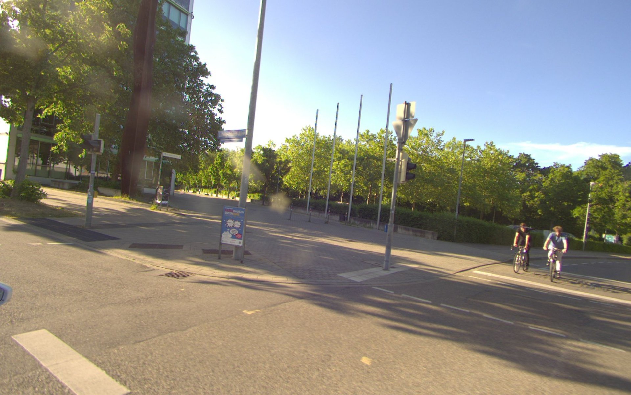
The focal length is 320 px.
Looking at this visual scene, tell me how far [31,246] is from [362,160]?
32874 millimetres

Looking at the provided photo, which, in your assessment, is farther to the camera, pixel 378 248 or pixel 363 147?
pixel 363 147

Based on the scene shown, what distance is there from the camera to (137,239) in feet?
31.0

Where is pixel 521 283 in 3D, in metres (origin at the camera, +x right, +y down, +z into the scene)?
(6.18, 2.23, 9.81)

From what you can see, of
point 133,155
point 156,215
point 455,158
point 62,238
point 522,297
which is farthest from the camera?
point 455,158

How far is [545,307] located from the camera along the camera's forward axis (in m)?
7.07

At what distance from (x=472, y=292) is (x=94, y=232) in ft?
34.8

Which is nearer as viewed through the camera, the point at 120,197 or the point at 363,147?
the point at 120,197

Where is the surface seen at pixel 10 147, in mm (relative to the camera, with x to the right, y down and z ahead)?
(-25519, -4726, 26950)

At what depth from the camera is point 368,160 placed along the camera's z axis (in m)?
37.1

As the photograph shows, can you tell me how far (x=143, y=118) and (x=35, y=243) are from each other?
16.4m

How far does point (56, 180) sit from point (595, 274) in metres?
40.0

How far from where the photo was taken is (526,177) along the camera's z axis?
58.5 m

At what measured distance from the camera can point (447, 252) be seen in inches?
592

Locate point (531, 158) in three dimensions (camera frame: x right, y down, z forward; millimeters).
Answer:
(41515, -8854, 62670)

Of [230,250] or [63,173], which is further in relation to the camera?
[63,173]

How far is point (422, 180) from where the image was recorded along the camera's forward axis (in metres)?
41.4

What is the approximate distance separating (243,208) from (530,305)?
6828 millimetres

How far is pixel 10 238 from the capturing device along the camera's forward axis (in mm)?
7752

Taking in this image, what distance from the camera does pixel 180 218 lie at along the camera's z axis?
611 inches

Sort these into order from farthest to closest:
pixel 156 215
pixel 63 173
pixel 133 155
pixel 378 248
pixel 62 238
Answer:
pixel 63 173
pixel 133 155
pixel 156 215
pixel 378 248
pixel 62 238

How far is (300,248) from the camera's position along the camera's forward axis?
11.1 metres

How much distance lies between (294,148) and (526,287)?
149 feet
